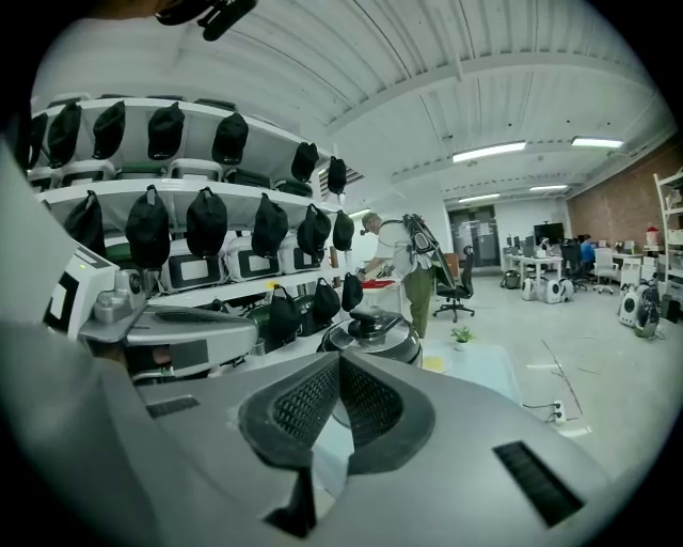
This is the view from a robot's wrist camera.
How far is the point at column 223, row 322 from me, looking through this camera?
0.4 ft

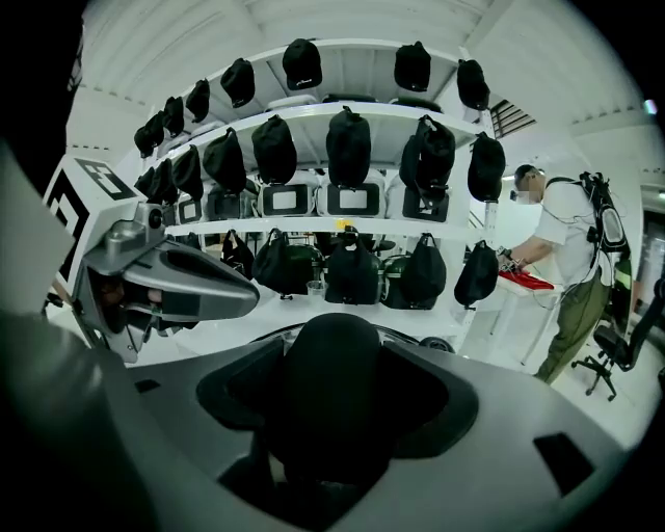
How far is the point at column 311, row 341 from me, looking through this camera?
0.3 ft

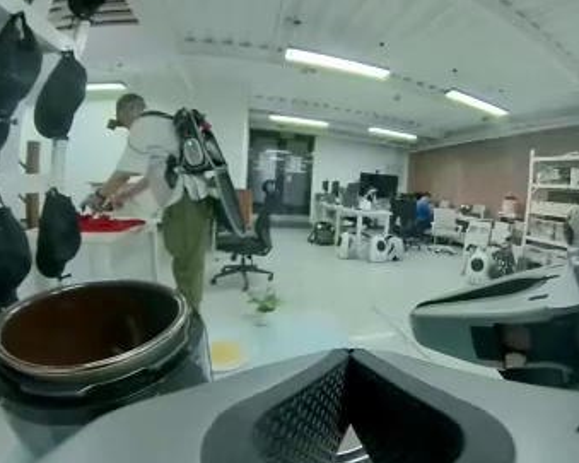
How far is the point at column 202, row 105 from me, looking through this camera?
13.9 ft

